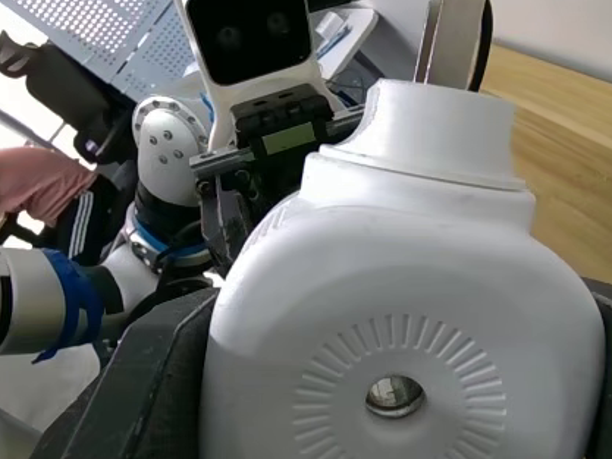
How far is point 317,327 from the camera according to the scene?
76 millimetres

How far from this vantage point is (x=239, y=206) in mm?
216

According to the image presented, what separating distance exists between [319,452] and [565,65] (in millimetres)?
592

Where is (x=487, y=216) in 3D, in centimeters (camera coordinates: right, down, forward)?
(2.5, -0.2, 7.8)

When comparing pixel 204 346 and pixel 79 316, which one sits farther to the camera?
pixel 79 316

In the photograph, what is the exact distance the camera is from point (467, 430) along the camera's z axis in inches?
3.12

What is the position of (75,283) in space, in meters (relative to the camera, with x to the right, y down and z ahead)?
(-0.146, 0.035, 0.373)

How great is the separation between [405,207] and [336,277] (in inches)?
0.54

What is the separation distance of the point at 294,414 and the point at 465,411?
0.02 m

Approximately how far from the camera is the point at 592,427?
8.1 centimetres

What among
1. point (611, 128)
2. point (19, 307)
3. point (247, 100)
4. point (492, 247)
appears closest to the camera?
point (492, 247)

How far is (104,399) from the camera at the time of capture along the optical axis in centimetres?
6.7

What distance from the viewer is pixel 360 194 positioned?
0.266 ft

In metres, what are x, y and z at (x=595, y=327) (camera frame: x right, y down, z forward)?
(0.040, 0.014, 0.077)

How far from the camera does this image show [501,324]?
7.5 cm

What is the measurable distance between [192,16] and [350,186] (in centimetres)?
14.0

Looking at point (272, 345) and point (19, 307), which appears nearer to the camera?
point (272, 345)

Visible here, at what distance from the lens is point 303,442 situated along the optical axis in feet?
0.26

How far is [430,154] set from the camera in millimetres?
79

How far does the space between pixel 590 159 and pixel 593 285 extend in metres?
0.43

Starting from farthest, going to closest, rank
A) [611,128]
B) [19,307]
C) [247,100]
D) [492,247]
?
[611,128], [19,307], [247,100], [492,247]

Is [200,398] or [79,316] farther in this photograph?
[79,316]

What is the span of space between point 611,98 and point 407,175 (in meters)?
0.50
